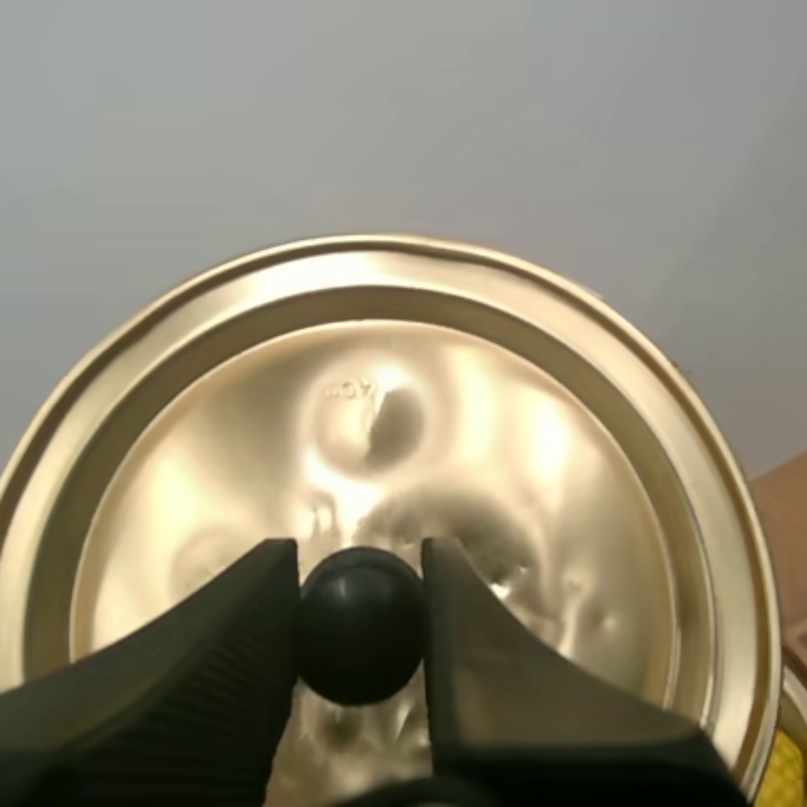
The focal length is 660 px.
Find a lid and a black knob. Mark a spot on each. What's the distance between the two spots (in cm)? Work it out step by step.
Lid: pixel (379, 390), depth ≈ 15.2 cm
Black knob: pixel (360, 626), depth ≈ 11.2 cm
Gap across the image ≈ 4.1 cm
Depth gap = 15.2 - 11.2 = 4.0 cm
Distance = sqrt(gap across the image^2 + depth gap^2) = sqrt(4.1^2 + 4.0^2) = 5.7 cm
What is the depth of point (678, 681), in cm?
13.8
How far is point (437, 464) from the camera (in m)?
0.150
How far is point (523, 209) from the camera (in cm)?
40.4
